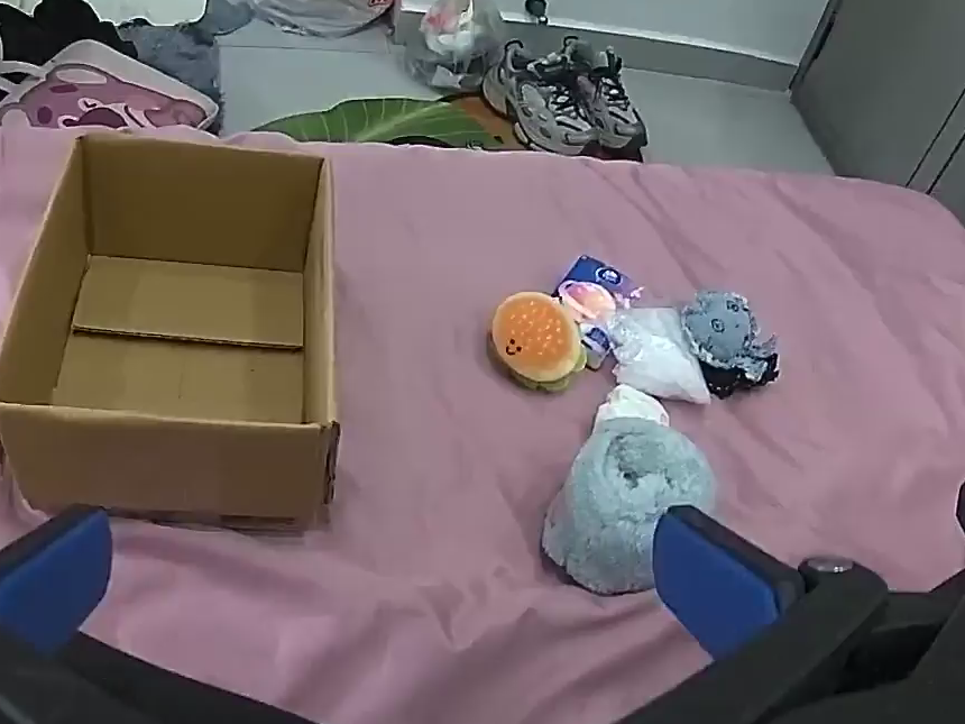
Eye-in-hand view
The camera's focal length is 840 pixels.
> Is a leftward sweep from the image centre the one that risks meeting the cardboard box at x=159, y=377?
yes
> Does a rightward nudge carry the cardboard box at x=159, y=377 away from the centre or toward the centre of the image?
toward the centre
